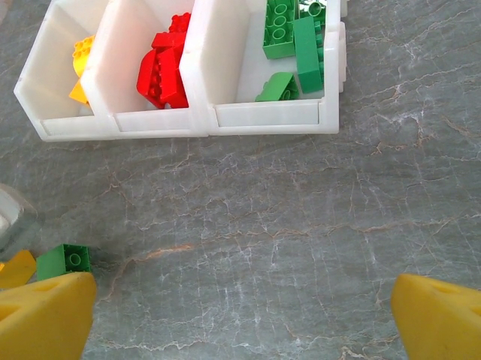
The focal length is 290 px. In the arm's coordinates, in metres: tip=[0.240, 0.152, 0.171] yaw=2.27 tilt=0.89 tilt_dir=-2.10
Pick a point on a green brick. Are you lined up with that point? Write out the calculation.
Green brick: at (65, 259)
Where the gripper would land, going straight down: (321, 288)
Gap right in the picture ≈ -0.247 m
Gap up in the picture ≈ 0.029 m
Picture right, in the arm's axes = (cos(yaw), sin(yaw)) = (cos(2.27), sin(2.27)) = (-0.644, 0.765)
Picture up, in the arm's axes = (-sin(yaw), cos(yaw)) = (-0.765, -0.644)
Move = gap right * picture right + gap up * picture up = -0.247 * (-0.644, 0.765) + 0.029 * (-0.765, -0.644) = (0.137, -0.208) m
Target = tip + move = (0.240, 0.152) + (0.137, -0.208) = (0.377, -0.056) m
Length of the move = sqrt(0.137^2 + (-0.208)^2) = 0.249 m
Lined up (within 0.02 m)? 0.249 >= 0.02, so no
